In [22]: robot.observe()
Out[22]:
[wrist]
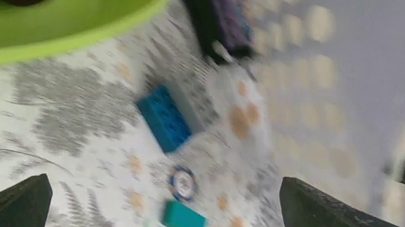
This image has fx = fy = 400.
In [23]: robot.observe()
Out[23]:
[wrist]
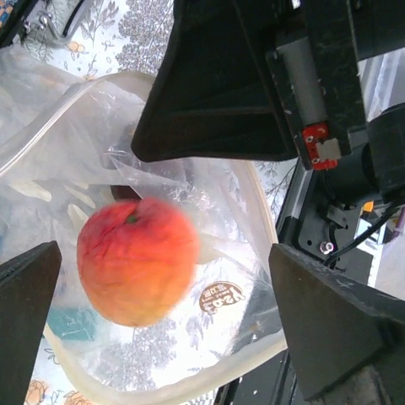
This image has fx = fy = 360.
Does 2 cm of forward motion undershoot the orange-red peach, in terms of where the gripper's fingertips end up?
no
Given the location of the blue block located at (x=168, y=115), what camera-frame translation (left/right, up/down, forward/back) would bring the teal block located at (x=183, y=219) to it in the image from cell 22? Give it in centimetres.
left 1.6; up 10.4; forward 0.8
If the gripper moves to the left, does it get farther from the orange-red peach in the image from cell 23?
no
